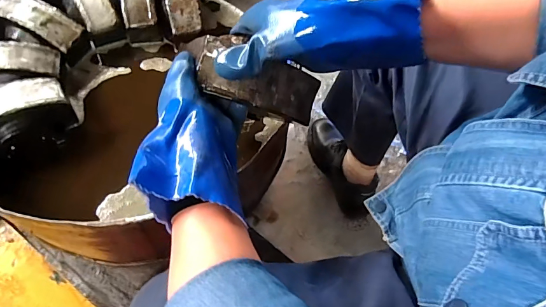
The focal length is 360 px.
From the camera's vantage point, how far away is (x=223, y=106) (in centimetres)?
42.5

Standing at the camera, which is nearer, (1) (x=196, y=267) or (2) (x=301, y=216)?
(1) (x=196, y=267)

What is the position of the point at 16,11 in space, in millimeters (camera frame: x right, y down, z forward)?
(-446, -248, 608)

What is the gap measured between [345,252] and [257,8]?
0.64 metres

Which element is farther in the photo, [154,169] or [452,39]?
[452,39]

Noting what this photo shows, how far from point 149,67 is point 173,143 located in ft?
1.33

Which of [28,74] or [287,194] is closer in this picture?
[28,74]

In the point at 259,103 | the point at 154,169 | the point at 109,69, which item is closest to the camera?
the point at 154,169

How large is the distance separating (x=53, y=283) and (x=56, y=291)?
0.02m

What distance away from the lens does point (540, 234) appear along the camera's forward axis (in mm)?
208

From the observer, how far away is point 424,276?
0.28 m

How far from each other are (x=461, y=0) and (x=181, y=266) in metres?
0.34

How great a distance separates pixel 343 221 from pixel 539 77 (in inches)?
27.67

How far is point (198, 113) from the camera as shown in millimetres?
352

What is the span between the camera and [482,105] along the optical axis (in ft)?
1.76

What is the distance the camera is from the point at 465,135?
31.6cm

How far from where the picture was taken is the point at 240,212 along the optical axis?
1.030ft

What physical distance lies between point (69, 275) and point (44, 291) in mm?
63

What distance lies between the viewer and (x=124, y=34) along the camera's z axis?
0.69 m

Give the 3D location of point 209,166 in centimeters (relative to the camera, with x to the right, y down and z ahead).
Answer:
(-5.8, 1.2, 31.8)

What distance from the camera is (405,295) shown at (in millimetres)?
369

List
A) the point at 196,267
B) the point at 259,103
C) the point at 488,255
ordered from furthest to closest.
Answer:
the point at 259,103 > the point at 196,267 > the point at 488,255

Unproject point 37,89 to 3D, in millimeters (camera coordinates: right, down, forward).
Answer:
(-368, -100, 545)
